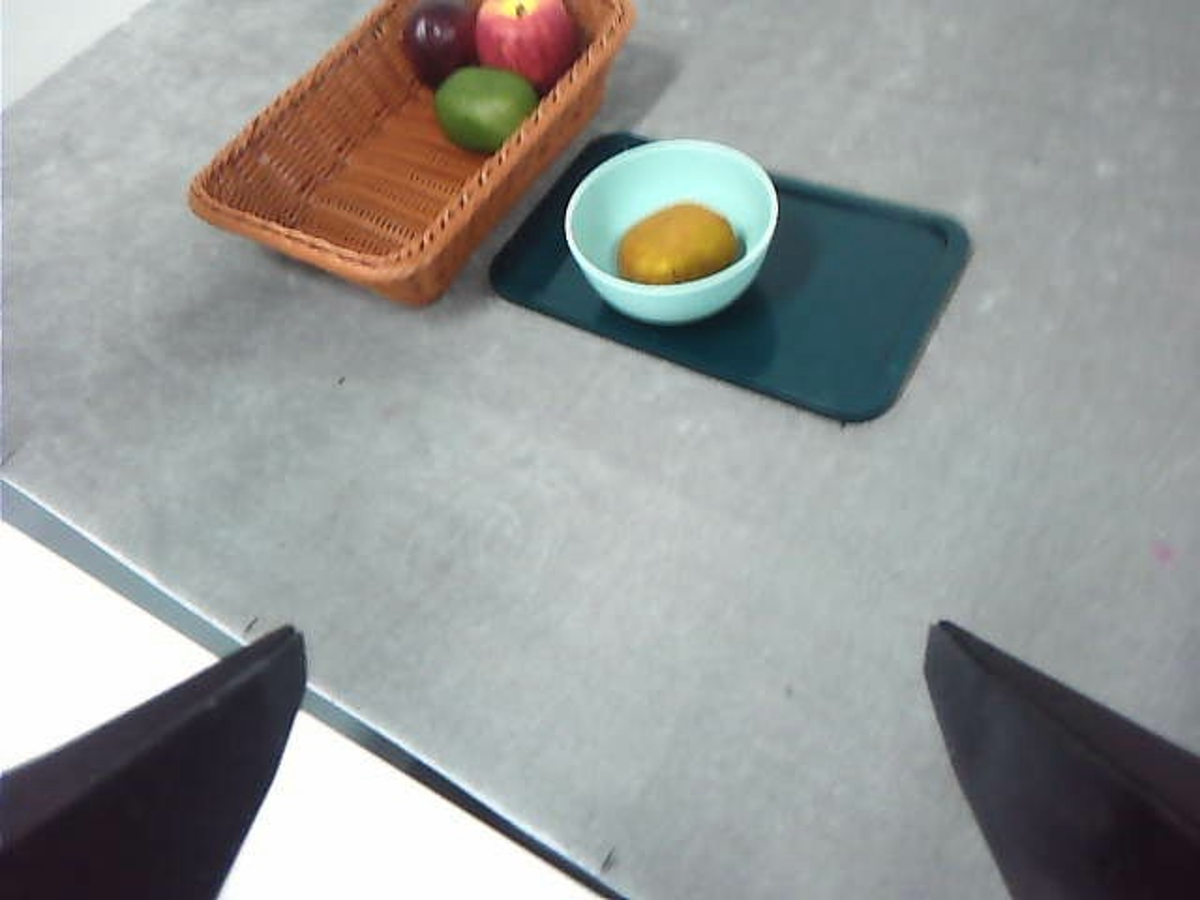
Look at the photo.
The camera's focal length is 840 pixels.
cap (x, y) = cap not found
the dark tray at (855, 299) distance from viewpoint = 0.50 meters
the worktop at (713, 563) depth estimate = 0.42 meters
wicker basket (x, y) = (374, 179)
